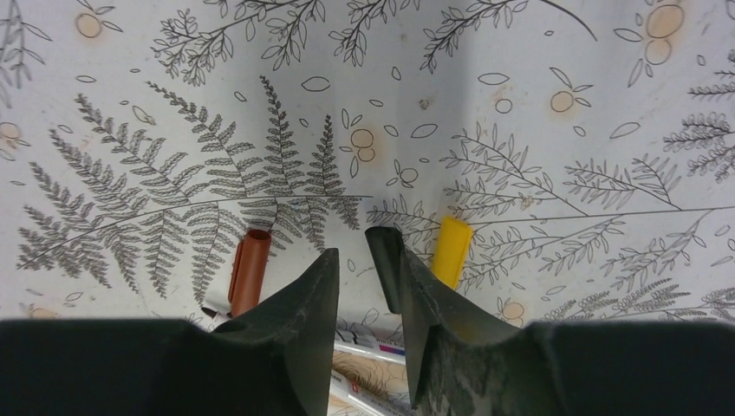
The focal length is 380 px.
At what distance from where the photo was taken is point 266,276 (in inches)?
6.75

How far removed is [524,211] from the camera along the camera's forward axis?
16.0 cm

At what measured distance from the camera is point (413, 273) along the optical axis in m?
0.113

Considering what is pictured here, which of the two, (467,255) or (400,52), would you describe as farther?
(467,255)

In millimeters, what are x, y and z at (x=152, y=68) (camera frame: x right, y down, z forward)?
(-81, -54, 138)

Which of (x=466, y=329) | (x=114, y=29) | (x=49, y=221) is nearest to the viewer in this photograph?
(x=466, y=329)

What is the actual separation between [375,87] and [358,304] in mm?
98

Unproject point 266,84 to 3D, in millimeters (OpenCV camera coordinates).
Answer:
(-39, -48, 141)

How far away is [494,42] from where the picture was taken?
0.136 meters

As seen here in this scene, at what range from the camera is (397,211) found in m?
0.160

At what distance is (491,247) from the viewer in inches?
6.56

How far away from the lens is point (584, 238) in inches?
6.51

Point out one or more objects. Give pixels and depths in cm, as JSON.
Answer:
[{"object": "yellow cap", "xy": [452, 250], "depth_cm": 15.8}, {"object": "black cap", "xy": [383, 260], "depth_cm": 16.0}, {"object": "red-brown cap", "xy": [249, 269], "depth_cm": 15.8}]

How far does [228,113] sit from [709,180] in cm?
19.8

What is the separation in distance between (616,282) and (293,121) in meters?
0.163

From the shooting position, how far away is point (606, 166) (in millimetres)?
153

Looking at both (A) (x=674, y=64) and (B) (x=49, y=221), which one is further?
(B) (x=49, y=221)

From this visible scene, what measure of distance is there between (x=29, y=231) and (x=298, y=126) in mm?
130
